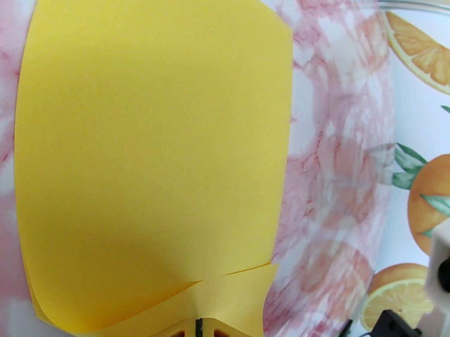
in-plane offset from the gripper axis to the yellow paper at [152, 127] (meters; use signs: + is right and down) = (-0.006, -0.069)
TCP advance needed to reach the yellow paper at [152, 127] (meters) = 0.007
